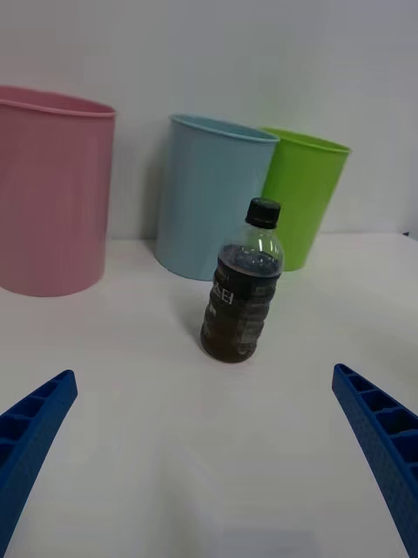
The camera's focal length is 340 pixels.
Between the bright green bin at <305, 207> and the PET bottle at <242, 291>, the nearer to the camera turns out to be the PET bottle.
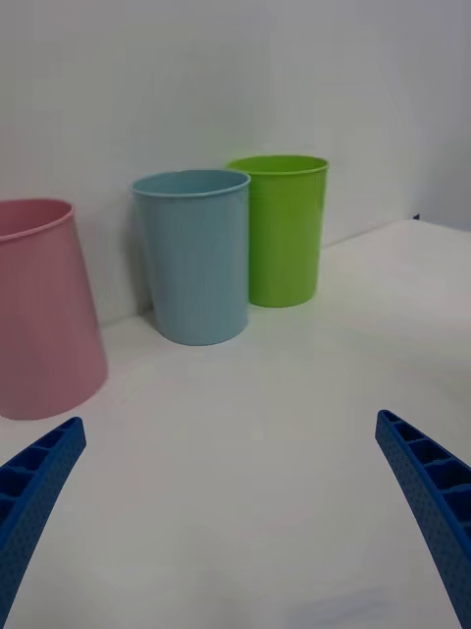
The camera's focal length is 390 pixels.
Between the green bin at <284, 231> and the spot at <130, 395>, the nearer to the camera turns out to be the spot at <130, 395>.
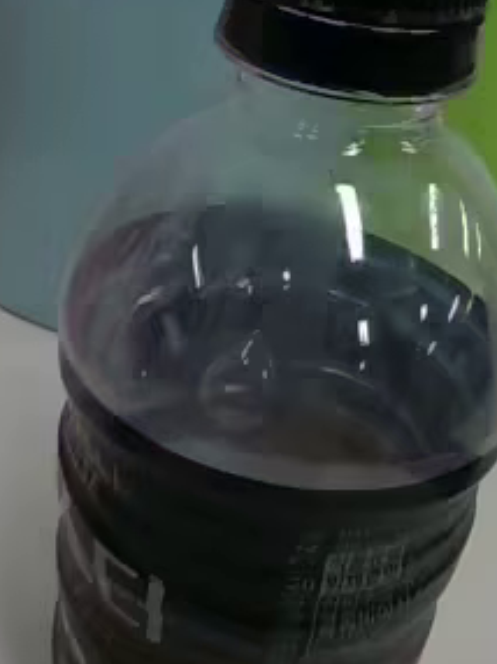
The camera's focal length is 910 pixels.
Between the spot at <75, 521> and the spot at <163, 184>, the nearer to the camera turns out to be the spot at <163, 184>.
